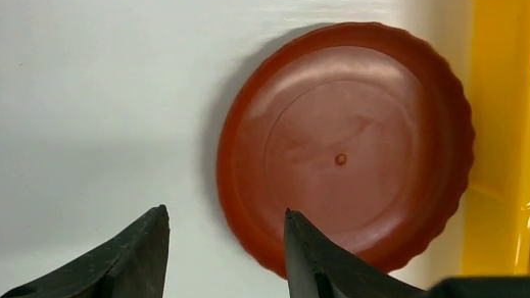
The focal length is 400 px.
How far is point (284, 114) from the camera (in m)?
0.255
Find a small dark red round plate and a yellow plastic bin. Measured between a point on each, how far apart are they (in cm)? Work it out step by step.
Small dark red round plate: pixel (348, 132), depth ≈ 26.6 cm
Yellow plastic bin: pixel (521, 30), depth ≈ 21.5 cm
Offset across the image ≈ 9.6 cm
Depth offset = 26.6 - 21.5 = 5.1 cm
Distance = sqrt(offset across the image^2 + depth offset^2) = sqrt(9.6^2 + 5.1^2) = 10.9 cm
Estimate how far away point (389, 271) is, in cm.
28.2
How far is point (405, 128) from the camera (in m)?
0.272
